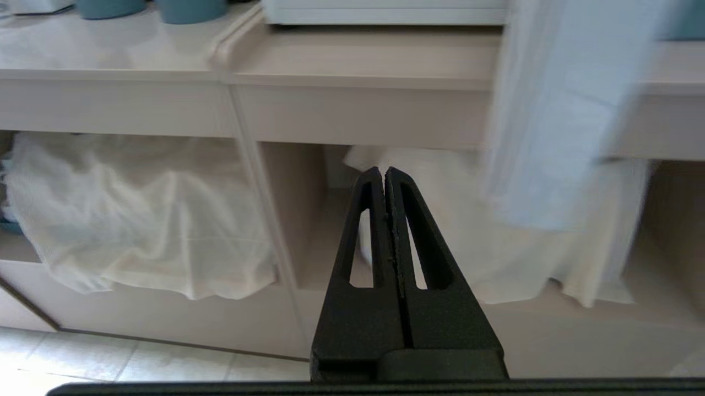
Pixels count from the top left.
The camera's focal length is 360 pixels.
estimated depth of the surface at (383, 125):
468 millimetres
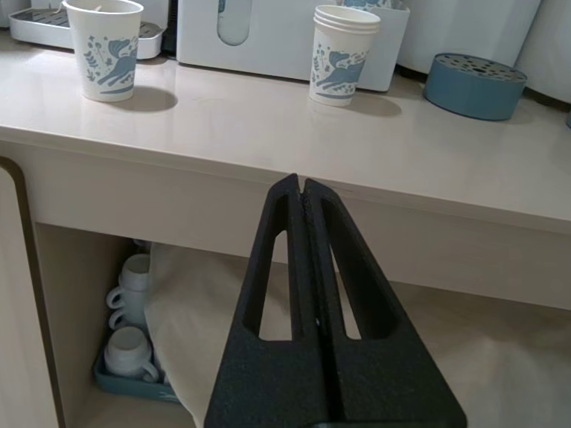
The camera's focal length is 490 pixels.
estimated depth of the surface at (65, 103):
477 millimetres
